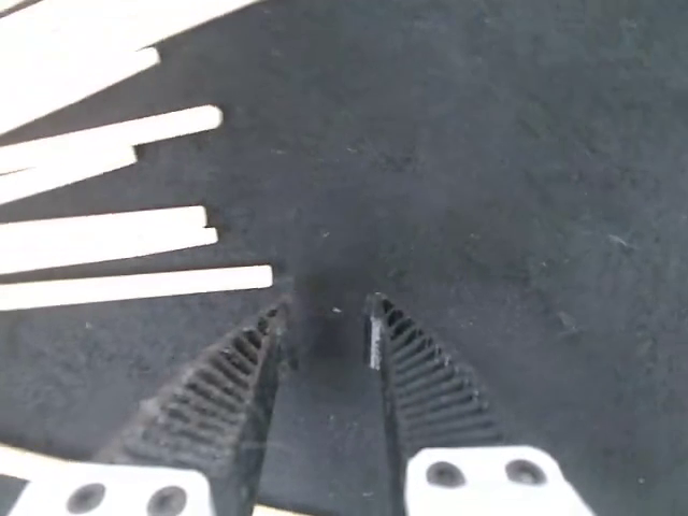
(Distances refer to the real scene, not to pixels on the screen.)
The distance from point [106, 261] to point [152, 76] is 49 mm.
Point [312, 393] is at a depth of 136 mm.
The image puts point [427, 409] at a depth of 92 mm.
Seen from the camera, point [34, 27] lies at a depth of 122 mm.
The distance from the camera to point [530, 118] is 133 mm.
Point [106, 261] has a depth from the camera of 128 mm.
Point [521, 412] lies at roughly 141 mm from the camera.
